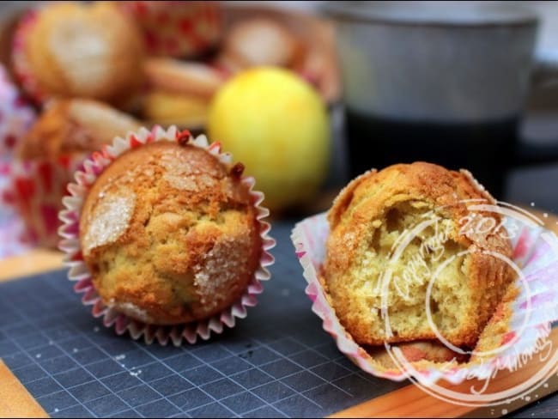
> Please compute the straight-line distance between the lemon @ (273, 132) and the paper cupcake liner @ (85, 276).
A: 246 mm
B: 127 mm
B
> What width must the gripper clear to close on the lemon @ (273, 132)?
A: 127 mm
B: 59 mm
B
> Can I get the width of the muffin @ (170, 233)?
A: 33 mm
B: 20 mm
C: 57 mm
C
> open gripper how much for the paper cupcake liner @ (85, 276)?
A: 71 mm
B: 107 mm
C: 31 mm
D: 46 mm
A
